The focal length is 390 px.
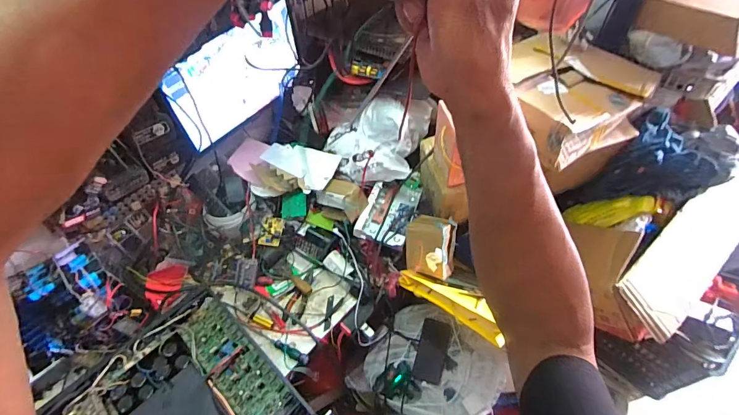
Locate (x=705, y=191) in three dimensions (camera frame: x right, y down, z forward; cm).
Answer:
(82.9, -4.0, 96.7)

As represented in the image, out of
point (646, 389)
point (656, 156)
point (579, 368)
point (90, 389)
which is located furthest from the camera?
point (646, 389)

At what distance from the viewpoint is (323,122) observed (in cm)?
115.5

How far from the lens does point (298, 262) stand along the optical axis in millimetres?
1112

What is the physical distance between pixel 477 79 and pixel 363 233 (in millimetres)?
804

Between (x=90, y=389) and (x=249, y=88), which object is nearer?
(x=90, y=389)

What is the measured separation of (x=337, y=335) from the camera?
101.2 cm

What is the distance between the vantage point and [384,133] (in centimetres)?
109.0

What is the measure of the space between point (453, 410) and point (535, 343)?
2.539ft

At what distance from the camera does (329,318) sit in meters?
1.022

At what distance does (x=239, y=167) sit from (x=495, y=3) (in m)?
0.962

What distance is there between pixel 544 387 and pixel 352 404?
104.8 centimetres

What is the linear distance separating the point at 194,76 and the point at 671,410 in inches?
68.48

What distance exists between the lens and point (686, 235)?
3.115ft

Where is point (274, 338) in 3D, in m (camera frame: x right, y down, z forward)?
(-0.244, 0.336, 1.008)

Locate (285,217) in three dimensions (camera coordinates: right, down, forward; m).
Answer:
(-0.244, 0.030, 1.135)

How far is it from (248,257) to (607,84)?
1.044 m

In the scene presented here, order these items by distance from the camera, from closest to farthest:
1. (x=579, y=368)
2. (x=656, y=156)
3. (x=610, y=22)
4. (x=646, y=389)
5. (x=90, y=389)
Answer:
1. (x=579, y=368)
2. (x=90, y=389)
3. (x=656, y=156)
4. (x=610, y=22)
5. (x=646, y=389)

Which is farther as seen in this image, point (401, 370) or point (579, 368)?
point (401, 370)

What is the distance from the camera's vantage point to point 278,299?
1.052m

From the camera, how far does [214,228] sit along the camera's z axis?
43.60 inches

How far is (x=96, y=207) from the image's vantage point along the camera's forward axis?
0.930 meters
